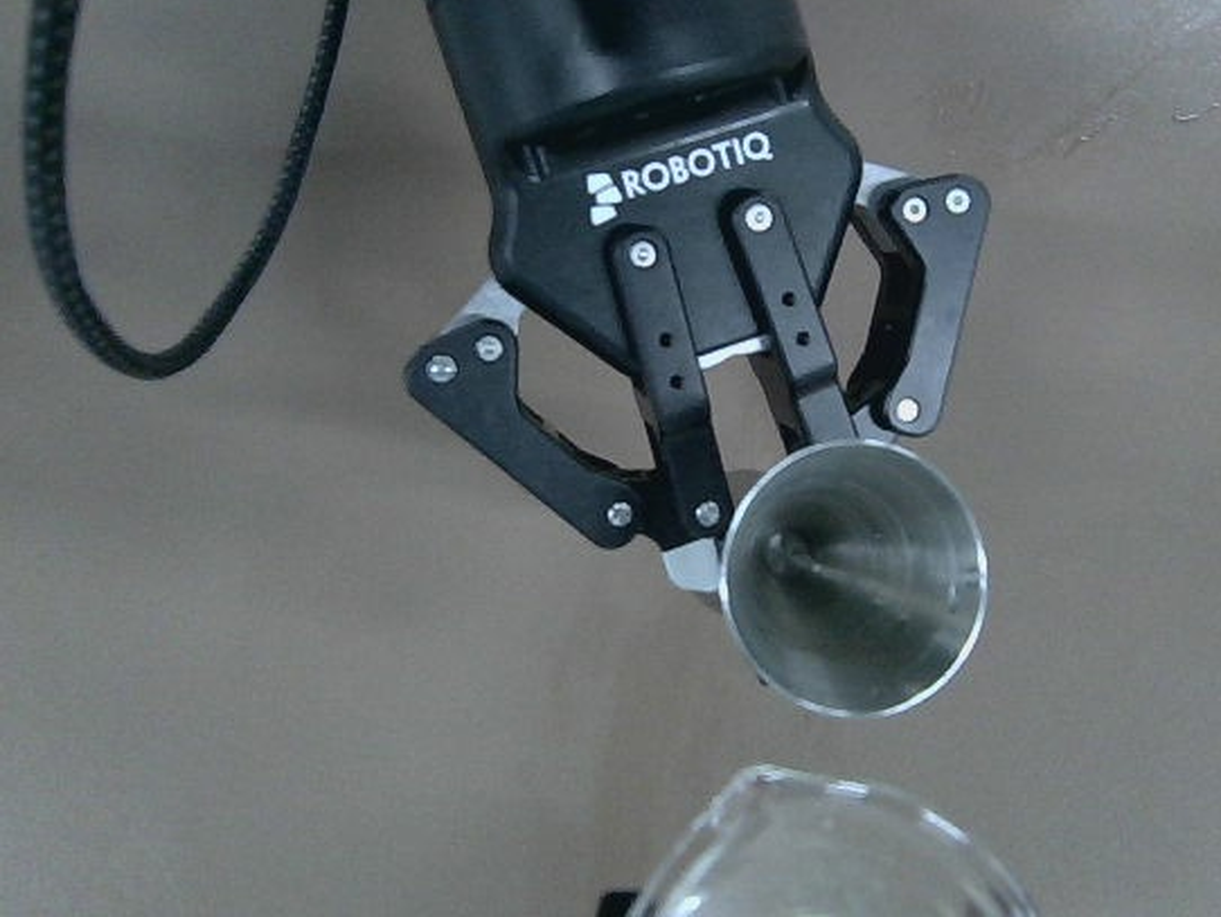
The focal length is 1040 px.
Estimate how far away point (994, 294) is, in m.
0.41
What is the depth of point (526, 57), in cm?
18.6
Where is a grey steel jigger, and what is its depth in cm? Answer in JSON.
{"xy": [852, 562], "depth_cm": 21.3}
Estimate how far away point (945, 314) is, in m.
0.22
